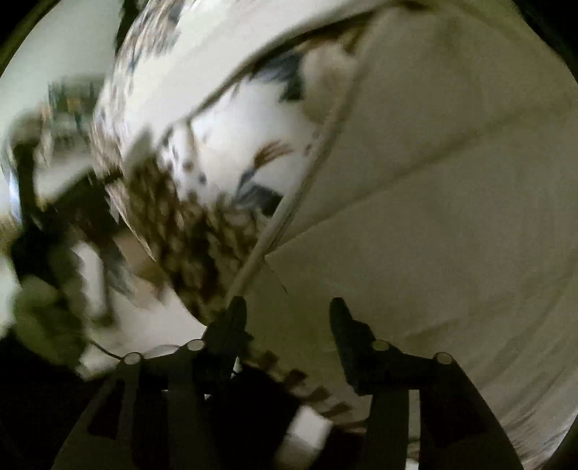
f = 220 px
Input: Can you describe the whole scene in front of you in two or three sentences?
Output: A large, plain grey-beige cloth fills much of the right side of the view, with a visible seam and raised edge. To its left there is patterned fabric with dark markings on a pale background, and the far left is cluttered and blurry. Dark gripper parts with small bolts show along the bottom edge.
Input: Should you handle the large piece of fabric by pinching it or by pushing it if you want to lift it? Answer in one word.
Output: Pinching
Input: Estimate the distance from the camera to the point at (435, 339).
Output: That's 10.2 cm.
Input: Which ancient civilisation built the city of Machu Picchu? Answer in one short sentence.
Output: Machu Picchu was built by the Inca.
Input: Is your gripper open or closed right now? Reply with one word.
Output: Open
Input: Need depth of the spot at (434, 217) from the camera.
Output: Around 9.1 cm.
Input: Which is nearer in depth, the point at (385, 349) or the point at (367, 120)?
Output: The point at (385, 349) is closer to the camera.
